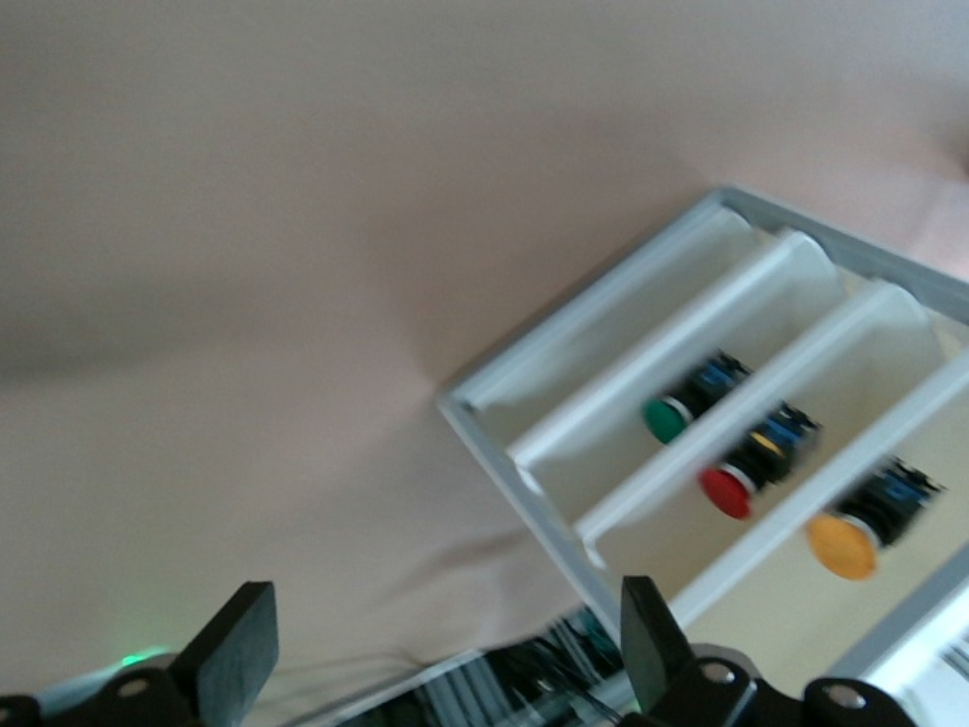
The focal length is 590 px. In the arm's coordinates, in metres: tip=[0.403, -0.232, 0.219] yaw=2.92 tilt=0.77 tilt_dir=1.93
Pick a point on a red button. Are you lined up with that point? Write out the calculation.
Red button: pixel (724, 491)
Spot straight below the gripper: (267, 243)
Offset right in the image ~ 0.208 m
Offset up in the image ~ -0.148 m
Image right, in the arm's axes = (cos(yaw), sin(yaw)) = (cos(2.92), sin(2.92)) = (-0.976, 0.220)
Image up, in the arm's axes = (-sin(yaw), cos(yaw)) = (-0.220, -0.976)
Move = offset right * image right + offset up * image up = 0.208 * (-0.976, 0.220) + (-0.148) * (-0.220, -0.976) = (-0.170, 0.190) m
Goal = tip + move = (0.403, -0.232) + (-0.170, 0.190) = (0.233, -0.042) m
Length of the move = sqrt((-0.170)**2 + 0.190**2) = 0.255 m
Lined up (within 0.02 m)? 0.255 >= 0.02, so no
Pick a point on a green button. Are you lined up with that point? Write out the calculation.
Green button: pixel (663, 420)
Spot straight below the gripper: (267, 243)
Offset right in the image ~ 0.216 m
Offset up in the image ~ -0.147 m
Image right, in the arm's axes = (cos(yaw), sin(yaw)) = (cos(2.92), sin(2.92)) = (-0.976, 0.220)
Image up, in the arm's axes = (-sin(yaw), cos(yaw)) = (-0.220, -0.976)
Move = offset right * image right + offset up * image up = 0.216 * (-0.976, 0.220) + (-0.147) * (-0.220, -0.976) = (-0.178, 0.191) m
Goal = tip + move = (0.403, -0.232) + (-0.178, 0.191) = (0.225, -0.041) m
Length of the move = sqrt((-0.178)**2 + 0.191**2) = 0.261 m
Lined up (within 0.02 m)? 0.261 >= 0.02, so no
